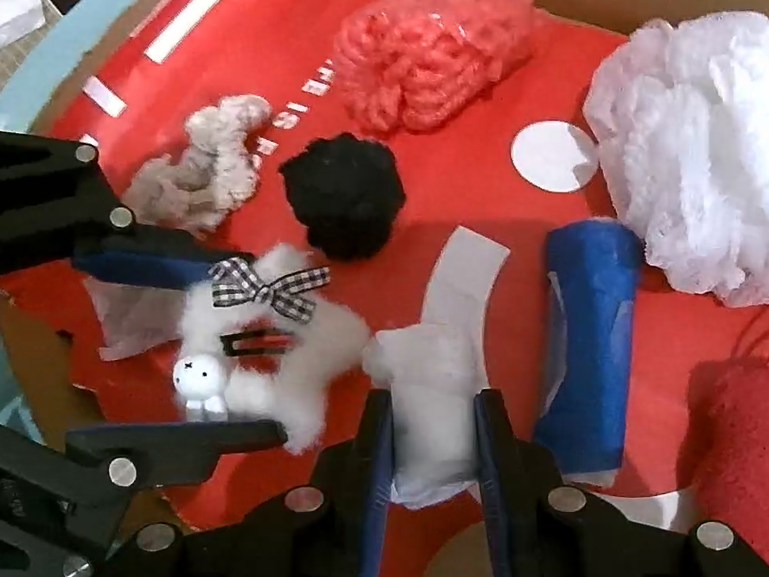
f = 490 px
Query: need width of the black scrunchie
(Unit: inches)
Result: Approx. 1.4 in.
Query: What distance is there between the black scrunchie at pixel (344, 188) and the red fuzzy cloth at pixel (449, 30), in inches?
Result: Approx. 2.4 in.
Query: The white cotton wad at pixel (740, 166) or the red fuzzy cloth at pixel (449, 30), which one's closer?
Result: The white cotton wad.
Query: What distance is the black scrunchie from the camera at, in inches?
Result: Approx. 5.7 in.
